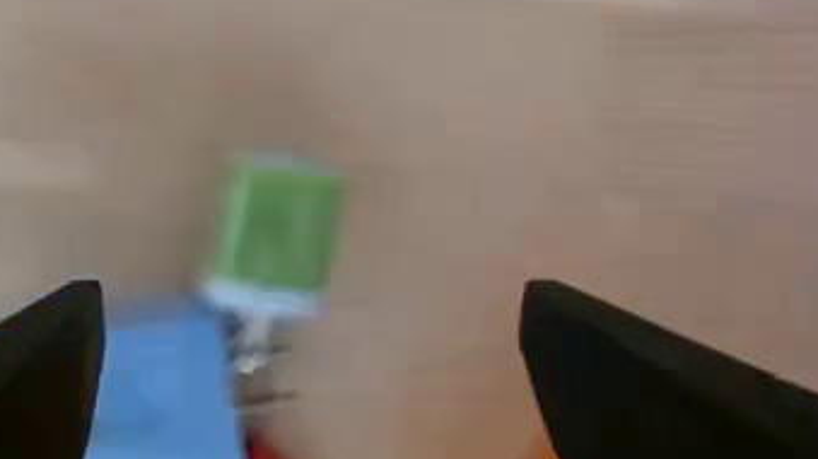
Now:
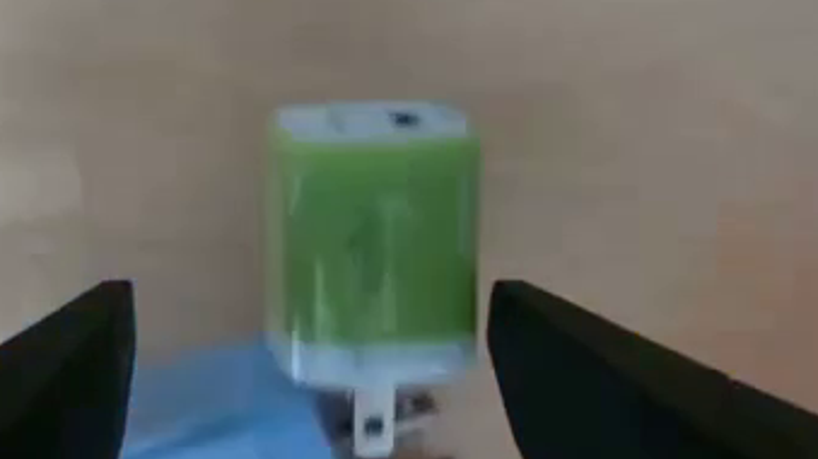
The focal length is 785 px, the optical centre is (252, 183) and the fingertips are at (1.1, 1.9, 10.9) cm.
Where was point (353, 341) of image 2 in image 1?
[255, 282]
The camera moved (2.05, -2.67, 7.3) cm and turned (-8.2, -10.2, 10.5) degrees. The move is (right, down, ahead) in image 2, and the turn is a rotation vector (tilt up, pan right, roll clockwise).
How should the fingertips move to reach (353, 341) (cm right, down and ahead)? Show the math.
In image 1: (255, 282)
Lens distortion: small
Corrected for the turn = (255, 282) rotated by (8.2, 10.2, -10.5) degrees = (403, 155)
Disparity in y = 155 - 341 = -186 px
Pixels from centre = 155 - 183 = -28 px
Depth = (focal length * move down - pixels from centre * move ahead) / disparity = (785 * (-2.67) - (-28) * 7.3) / (-186) = (-2095.95 - (-204.4)) / (-186) = -1891.55 / (-186) = 10.2 cm
Right of the camera = (x - centre x) * depth / focal length = (353 - 252) * 10.2 / 785 = 1.3 cm
Down from the camera = (y - centre y) * depth / focal length = (341 - 183) * 10.2 / 785 = 2.1 cm
Offset = (right, down, depth) - fingertips = (1.3, 2.1, 10.2) - (1.1, 1.9, 10.9) = (0.2, 0.2, -0.7) cm
Would closing now pinch that exact spot? yes
